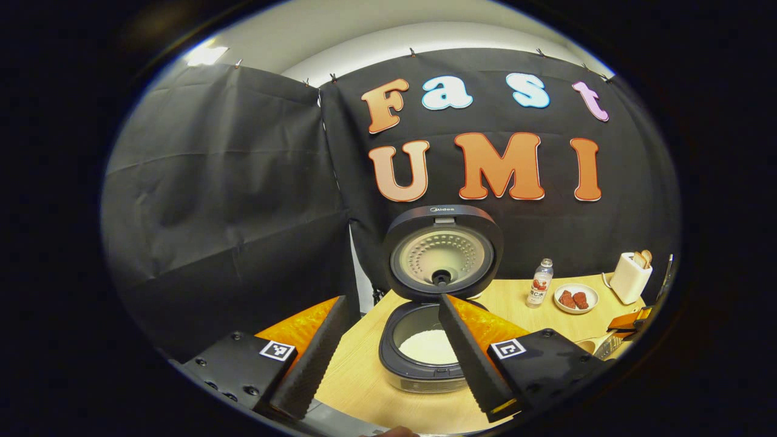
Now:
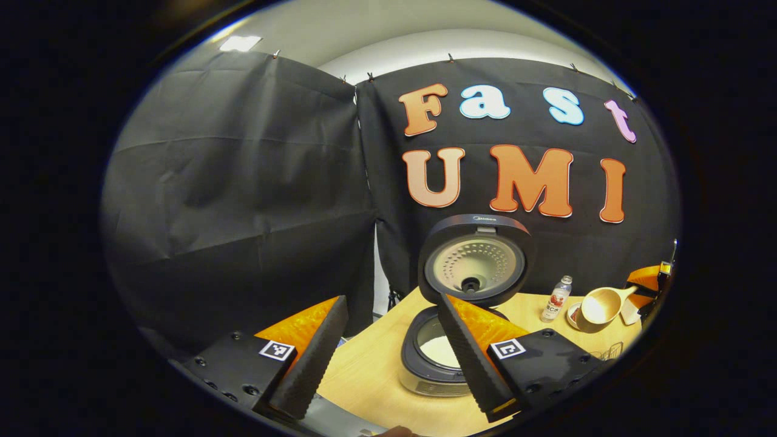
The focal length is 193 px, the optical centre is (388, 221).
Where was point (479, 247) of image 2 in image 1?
[441, 238]
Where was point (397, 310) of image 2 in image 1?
[378, 308]
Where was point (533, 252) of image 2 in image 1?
[499, 238]
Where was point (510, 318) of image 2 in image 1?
[493, 307]
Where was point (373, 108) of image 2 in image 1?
[337, 109]
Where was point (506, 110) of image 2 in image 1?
[468, 99]
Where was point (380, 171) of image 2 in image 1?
[348, 171]
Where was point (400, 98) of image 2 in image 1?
[363, 96]
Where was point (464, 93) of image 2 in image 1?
[425, 86]
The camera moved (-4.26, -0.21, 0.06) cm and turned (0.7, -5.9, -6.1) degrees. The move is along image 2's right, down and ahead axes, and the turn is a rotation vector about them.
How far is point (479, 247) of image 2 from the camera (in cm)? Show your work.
Same point in image 1: (441, 238)
Lens distortion: too large to triangulate
Estimated depth ≈ 33.6 cm
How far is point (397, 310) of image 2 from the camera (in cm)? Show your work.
Same point in image 1: (378, 308)
Lens distortion: too large to triangulate
Estimated depth ≈ 68.0 cm
